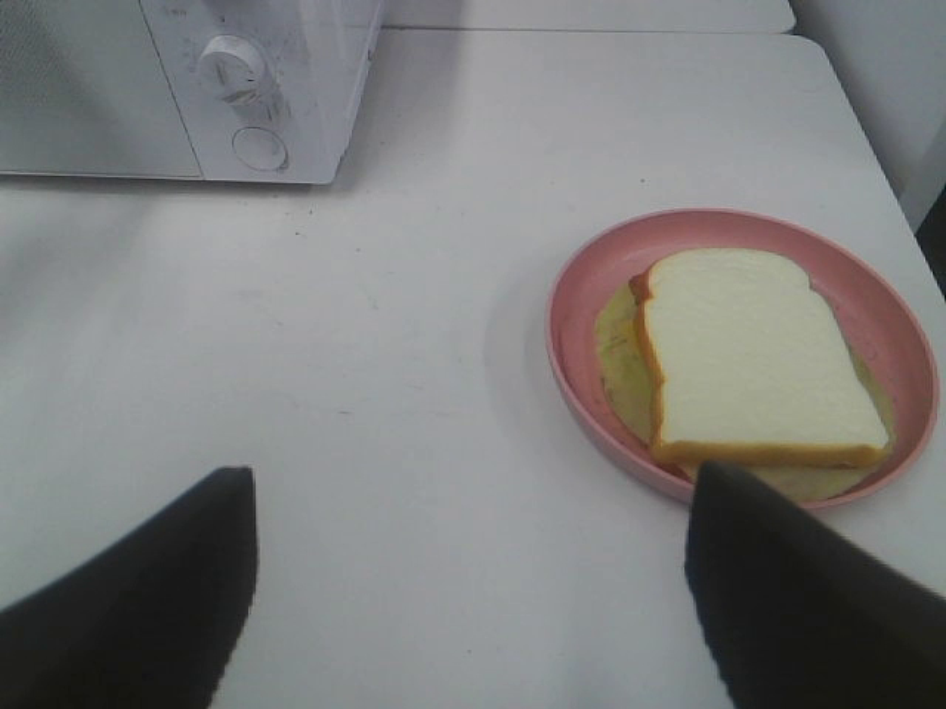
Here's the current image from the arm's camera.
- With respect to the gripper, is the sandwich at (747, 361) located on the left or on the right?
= right
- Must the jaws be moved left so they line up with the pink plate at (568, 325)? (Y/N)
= N
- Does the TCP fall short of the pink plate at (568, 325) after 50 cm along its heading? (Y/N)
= N
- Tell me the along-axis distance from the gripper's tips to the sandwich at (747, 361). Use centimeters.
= 23.8
